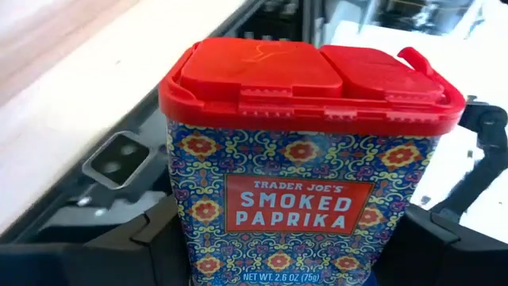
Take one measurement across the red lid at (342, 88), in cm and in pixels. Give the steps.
Real size ≈ 6.3 cm
Edges: (163, 79), (462, 95)
Size in pixels = √((462 - 163)² + (95 - 79)²) = 299 px
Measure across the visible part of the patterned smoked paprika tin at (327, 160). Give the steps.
Real size ≈ 5.7 cm
Edges: (169, 162), (429, 160)
Size in pixels = √((429 - 169)² + (162 - 160)²) = 260 px
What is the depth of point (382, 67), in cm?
6.2
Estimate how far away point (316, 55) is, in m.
0.070
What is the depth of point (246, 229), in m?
0.069
